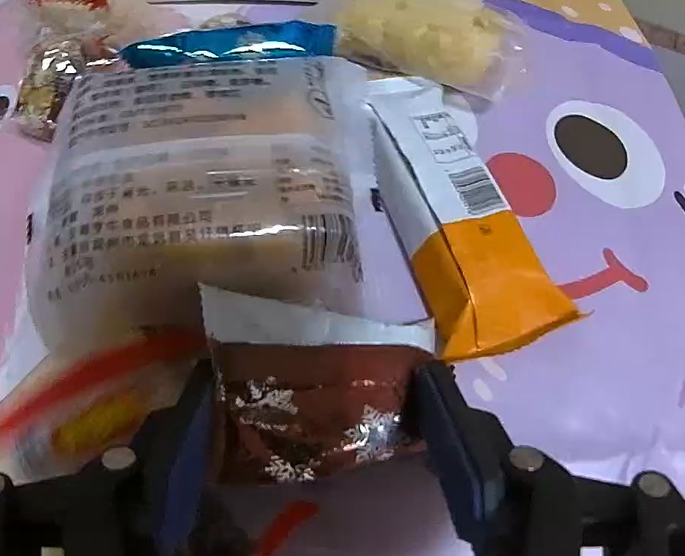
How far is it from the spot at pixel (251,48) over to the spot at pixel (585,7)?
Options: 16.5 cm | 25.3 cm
25.3 cm

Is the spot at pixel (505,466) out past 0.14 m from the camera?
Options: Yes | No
No

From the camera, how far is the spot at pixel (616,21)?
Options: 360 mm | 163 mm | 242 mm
242 mm

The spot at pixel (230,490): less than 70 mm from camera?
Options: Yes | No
No

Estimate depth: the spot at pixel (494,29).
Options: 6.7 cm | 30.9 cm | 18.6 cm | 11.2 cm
18.6 cm

